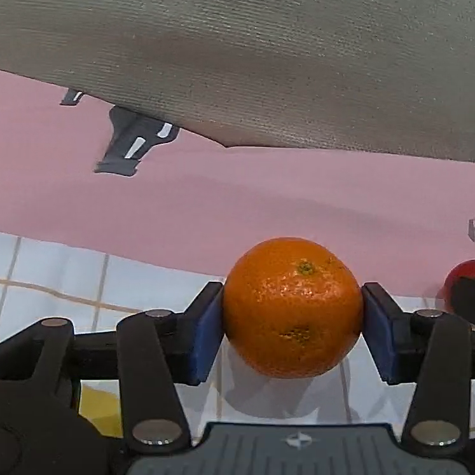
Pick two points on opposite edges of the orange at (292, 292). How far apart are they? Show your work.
Physical span ≈ 4.2 cm
Opposite edges: (292, 238), (292, 377)
Span in pixels = 377 − 238 = 139 px
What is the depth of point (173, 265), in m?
0.188
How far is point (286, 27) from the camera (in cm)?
26.9
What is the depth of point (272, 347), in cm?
12.7
